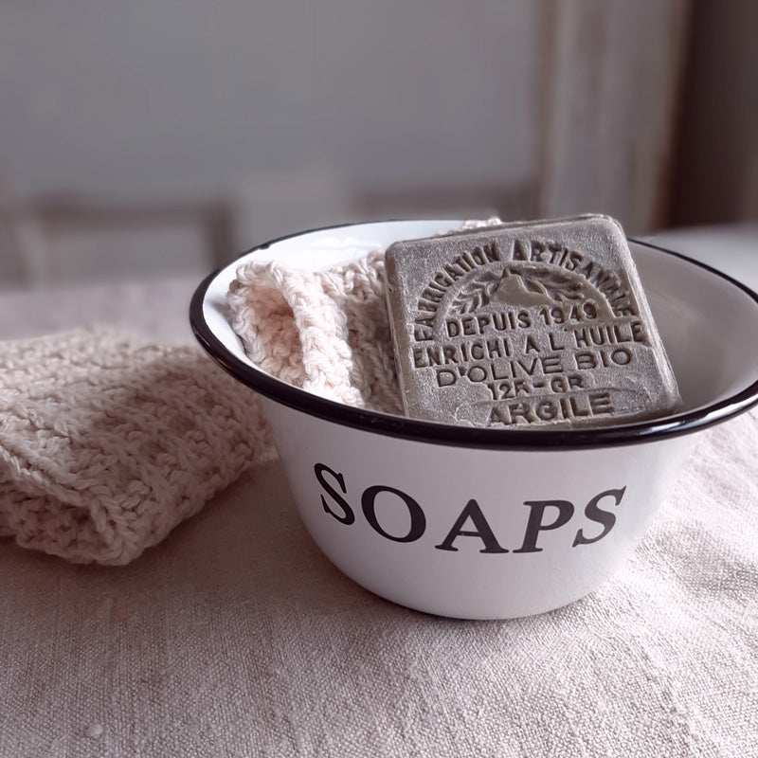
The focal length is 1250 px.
The width of the bar of soap at (525, 329) is 71 millimetres.
The knitted washcloth in bowl at (322, 327) has a depth from the camera of 323 millimetres.
The bar of soap at (525, 329) lies at roughly 317 millimetres from the camera.
